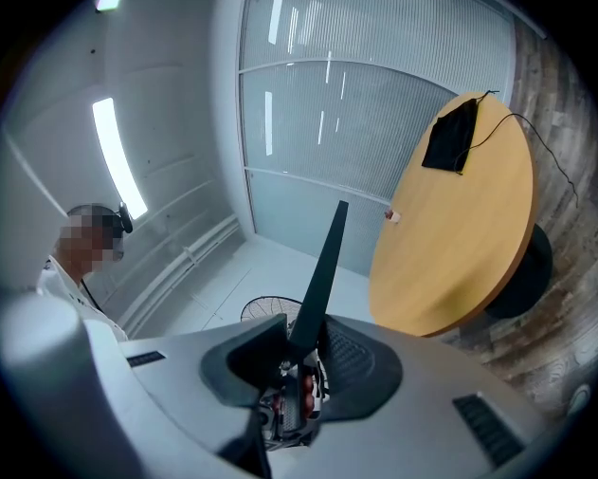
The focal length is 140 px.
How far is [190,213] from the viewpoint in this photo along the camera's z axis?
228.3 centimetres

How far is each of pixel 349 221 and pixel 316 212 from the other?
1.335ft

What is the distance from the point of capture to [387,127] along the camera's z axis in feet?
2.878

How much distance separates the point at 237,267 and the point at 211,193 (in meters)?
1.415

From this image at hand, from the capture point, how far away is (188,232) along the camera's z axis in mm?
2250

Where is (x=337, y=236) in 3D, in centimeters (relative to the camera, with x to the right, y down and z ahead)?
(3.9, -0.3, 14.0)

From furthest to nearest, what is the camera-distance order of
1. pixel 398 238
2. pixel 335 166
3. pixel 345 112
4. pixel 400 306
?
pixel 335 166, pixel 345 112, pixel 398 238, pixel 400 306

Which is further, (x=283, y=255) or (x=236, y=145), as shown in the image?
(x=283, y=255)

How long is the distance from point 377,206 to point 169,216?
10.215 ft

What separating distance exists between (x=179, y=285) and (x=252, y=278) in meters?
1.315

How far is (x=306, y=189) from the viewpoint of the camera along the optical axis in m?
1.568

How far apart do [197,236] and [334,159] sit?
8.766 feet

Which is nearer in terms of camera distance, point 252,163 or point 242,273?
point 252,163

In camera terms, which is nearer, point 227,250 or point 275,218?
point 275,218

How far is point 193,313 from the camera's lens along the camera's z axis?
5.425ft

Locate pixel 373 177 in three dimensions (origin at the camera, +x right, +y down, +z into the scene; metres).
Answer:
(0.691, -0.575, 1.186)

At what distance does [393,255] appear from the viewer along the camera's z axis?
61.3cm

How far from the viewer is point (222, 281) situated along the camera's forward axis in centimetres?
205.3

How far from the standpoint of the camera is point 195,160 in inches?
76.47

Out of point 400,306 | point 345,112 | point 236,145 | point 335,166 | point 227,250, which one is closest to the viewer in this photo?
point 400,306

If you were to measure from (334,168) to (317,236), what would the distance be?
923mm

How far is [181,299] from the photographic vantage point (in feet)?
5.830

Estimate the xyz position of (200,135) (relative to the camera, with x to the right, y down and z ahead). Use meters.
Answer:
(-1.465, -1.561, 1.624)
